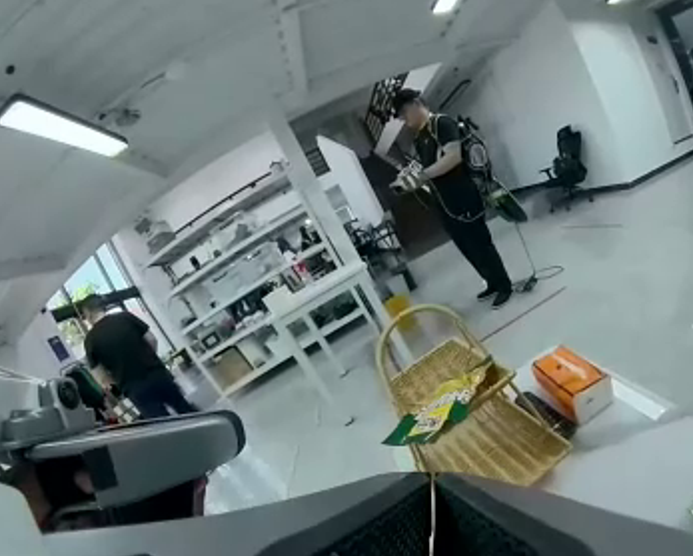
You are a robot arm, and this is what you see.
Q: Could you work out the distance between the point at (584,183) and the point at (576,153) in feet?
A: 1.7 ft
Q: Please report the distance between the lens and the point at (546,149). Answer in feet.
A: 13.0 ft
Q: From where this photo was taken, how far away is the point at (576,153) in feet?
A: 10.9 ft
Q: what is distance of the point at (648,473) to the camera
Answer in feet.
A: 0.8 ft
Q: For the point at (418,371) and the point at (422,283), which is farther from the camera?
A: the point at (422,283)
